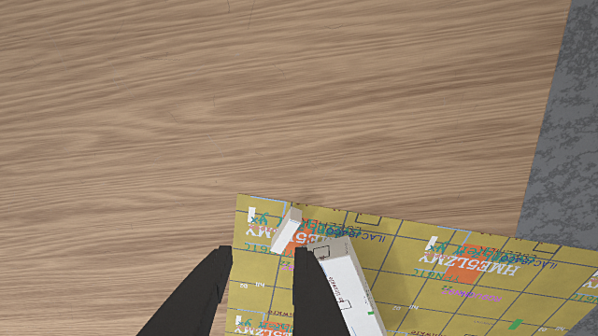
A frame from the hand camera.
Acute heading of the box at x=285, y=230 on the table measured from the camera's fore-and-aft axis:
21°
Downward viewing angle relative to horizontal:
55°
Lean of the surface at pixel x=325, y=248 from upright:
0°
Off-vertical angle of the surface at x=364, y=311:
90°
